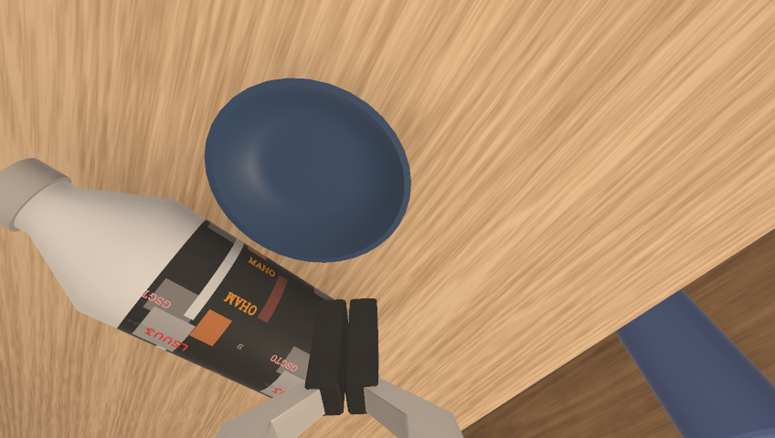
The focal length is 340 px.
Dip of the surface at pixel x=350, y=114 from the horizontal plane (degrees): 44 degrees
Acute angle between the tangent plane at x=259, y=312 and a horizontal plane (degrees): 59 degrees
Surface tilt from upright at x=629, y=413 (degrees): 0 degrees
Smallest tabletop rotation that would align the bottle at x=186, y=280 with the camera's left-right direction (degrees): 43 degrees
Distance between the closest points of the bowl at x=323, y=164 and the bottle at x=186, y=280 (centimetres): 0.8 cm
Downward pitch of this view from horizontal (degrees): 56 degrees
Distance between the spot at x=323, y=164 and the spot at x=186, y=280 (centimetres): 8.0 cm
